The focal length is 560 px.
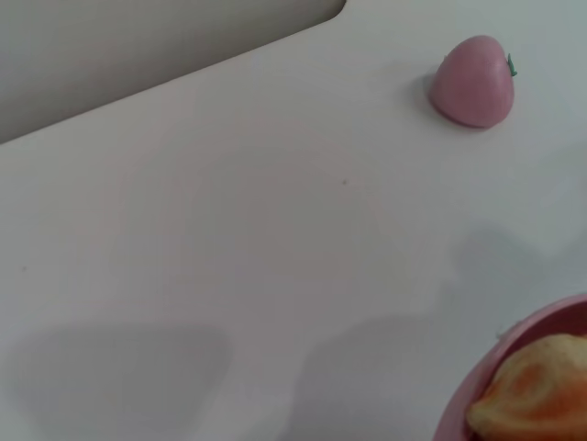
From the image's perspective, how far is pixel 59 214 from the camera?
325 mm

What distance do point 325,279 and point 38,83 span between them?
8.75 inches

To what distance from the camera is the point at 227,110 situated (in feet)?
1.295

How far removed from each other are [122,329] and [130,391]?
33mm

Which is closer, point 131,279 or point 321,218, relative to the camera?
point 131,279

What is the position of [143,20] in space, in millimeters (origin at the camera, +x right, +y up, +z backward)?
(-97, 136, -380)

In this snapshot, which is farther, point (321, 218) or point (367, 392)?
point (321, 218)

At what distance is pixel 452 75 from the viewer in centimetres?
41.0

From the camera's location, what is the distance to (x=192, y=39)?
41.9 cm

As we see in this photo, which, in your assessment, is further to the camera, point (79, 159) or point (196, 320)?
point (79, 159)

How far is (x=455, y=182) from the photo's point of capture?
0.393 meters

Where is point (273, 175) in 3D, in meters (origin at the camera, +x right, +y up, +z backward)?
(-0.009, 0.032, -0.369)

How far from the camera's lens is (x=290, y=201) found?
35.9 cm

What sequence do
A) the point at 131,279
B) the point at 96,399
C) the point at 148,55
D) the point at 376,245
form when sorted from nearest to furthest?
the point at 96,399
the point at 131,279
the point at 376,245
the point at 148,55

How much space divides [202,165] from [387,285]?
0.460 ft

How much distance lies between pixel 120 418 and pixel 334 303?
0.128m

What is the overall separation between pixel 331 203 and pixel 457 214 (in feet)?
0.283

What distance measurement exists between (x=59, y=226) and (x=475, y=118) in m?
0.295

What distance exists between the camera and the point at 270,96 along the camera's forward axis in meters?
0.410

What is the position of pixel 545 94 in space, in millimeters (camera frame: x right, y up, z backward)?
(213, 106, -467)

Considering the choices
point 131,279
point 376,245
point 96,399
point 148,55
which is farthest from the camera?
point 148,55

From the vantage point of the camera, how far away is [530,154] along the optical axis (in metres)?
0.422

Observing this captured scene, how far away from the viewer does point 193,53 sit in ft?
1.408
